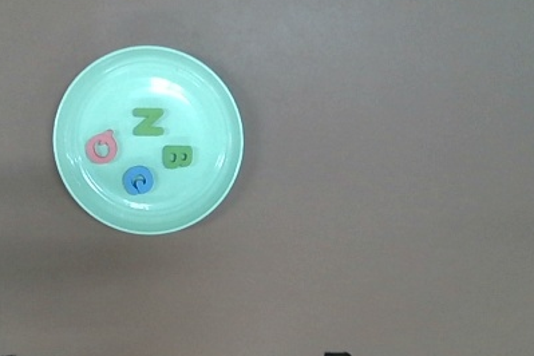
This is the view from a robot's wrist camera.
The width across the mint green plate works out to 0.197 metres.
